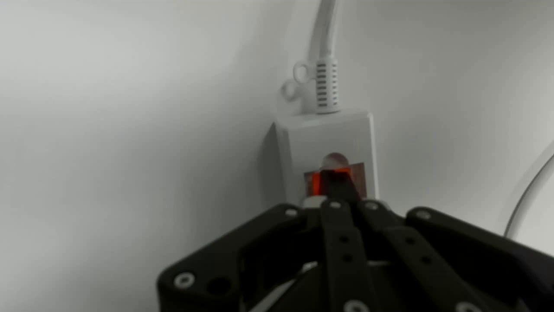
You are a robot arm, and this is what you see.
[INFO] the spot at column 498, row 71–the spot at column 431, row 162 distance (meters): 0.07
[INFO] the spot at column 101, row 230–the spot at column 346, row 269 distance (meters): 0.17
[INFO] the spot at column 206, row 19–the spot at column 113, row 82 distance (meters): 0.06
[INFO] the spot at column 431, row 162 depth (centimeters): 21
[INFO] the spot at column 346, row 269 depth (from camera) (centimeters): 8
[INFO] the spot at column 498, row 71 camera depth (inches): 8
